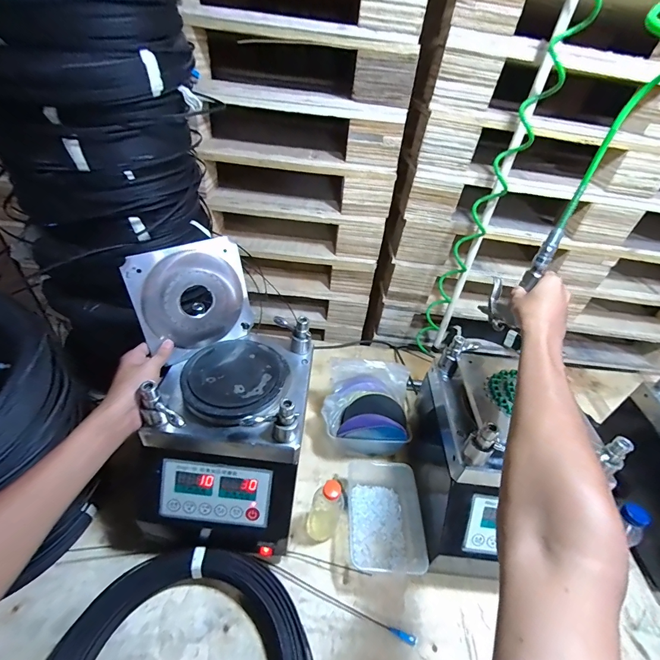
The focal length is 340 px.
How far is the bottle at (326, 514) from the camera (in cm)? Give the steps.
Endpoints: (336, 478), (315, 542)
Actual span: about 10.9 cm
Span in pixels = sqrt((336 - 315)^2 + (542 - 478)^2) = 67 px
Distance = focal length * actual span / span in pixels = 340 * 10.9 / 67 = 55.3 cm
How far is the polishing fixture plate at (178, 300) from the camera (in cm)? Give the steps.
Endpoints: (136, 314), (244, 278)
Actual span: about 18.2 cm
Span in pixels = sqrt((244 - 136)^2 + (314 - 278)^2) = 114 px
Distance = focal length * actual span / span in pixels = 340 * 18.2 / 114 = 54.3 cm
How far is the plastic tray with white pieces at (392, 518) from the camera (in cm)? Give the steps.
Endpoints: (384, 462), (389, 573)
Actual span: about 19.4 cm
Span in pixels = sqrt((389 - 384)^2 + (573 - 462)^2) = 111 px
Distance = focal length * actual span / span in pixels = 340 * 19.4 / 111 = 59.4 cm
